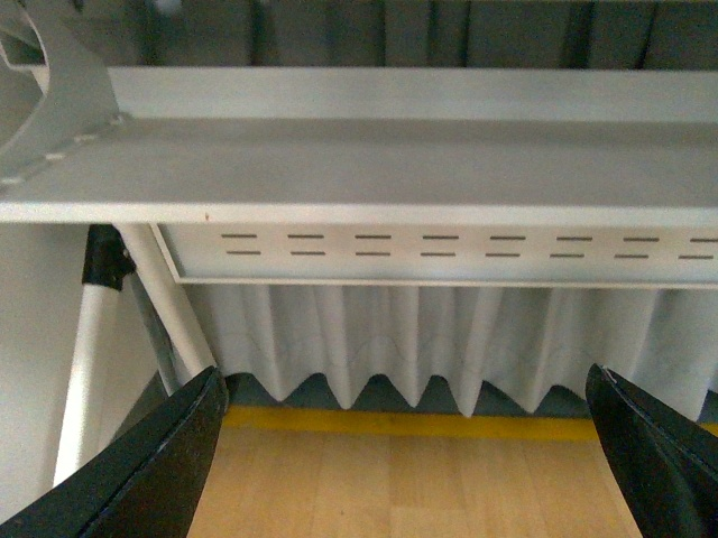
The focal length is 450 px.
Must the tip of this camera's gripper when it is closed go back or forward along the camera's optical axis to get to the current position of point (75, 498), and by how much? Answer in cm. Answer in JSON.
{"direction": "back", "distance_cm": 3.8}

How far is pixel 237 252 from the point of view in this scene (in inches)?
23.65

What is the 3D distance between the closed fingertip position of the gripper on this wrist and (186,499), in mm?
50

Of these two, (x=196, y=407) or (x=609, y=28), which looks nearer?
(x=196, y=407)

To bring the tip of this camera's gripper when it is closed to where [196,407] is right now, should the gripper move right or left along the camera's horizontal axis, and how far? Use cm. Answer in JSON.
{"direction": "left", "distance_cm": 4.0}

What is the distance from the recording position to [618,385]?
8.9 cm

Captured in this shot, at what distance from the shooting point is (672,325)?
0.699 m

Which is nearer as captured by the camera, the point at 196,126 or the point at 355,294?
the point at 196,126

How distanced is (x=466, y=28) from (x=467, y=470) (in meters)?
0.667

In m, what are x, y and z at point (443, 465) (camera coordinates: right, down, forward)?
(0.147, 0.328, 0.768)

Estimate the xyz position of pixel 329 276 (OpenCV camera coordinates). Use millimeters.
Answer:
(-41, 1, 625)

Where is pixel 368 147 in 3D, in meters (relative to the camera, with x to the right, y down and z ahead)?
(0.010, -0.134, 0.469)

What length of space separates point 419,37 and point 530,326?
18.60 inches

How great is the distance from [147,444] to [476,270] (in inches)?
22.74

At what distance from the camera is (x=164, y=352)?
724mm

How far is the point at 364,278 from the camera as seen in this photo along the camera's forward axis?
63.0 cm

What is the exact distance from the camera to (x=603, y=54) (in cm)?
51.4

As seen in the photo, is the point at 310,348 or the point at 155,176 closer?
the point at 155,176

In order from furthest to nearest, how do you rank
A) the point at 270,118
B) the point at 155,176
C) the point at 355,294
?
1. the point at 355,294
2. the point at 270,118
3. the point at 155,176

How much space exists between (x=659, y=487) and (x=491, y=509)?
0.714 m

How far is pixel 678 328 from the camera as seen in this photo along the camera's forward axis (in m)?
0.696

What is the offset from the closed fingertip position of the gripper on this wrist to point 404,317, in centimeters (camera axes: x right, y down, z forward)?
(6.3, 4.5, 60.5)

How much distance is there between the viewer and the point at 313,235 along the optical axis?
581 millimetres

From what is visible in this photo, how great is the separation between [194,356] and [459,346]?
0.419 meters

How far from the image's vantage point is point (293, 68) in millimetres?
512

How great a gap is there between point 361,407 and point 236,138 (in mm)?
576

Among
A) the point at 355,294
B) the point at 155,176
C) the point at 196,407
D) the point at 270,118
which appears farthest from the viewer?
the point at 355,294
